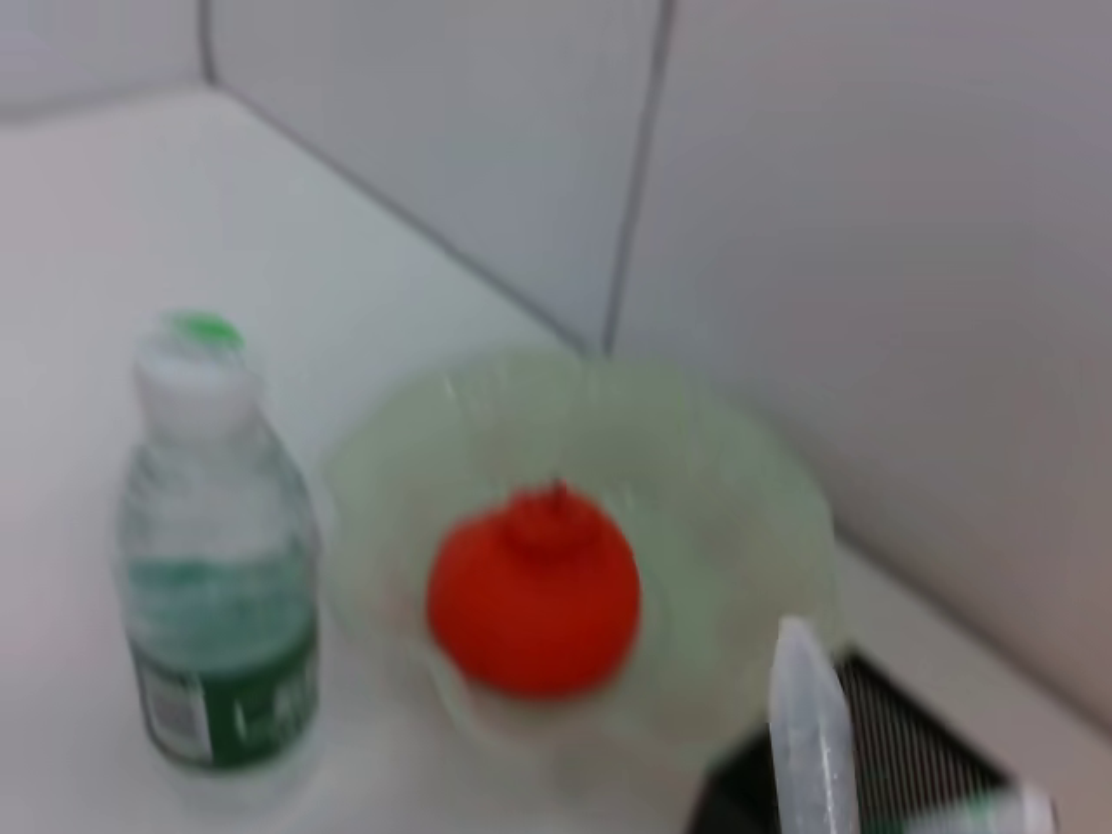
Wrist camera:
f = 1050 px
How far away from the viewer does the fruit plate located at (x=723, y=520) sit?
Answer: Roughly 481 mm.
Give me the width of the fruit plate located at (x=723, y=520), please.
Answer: Close to 202 mm.
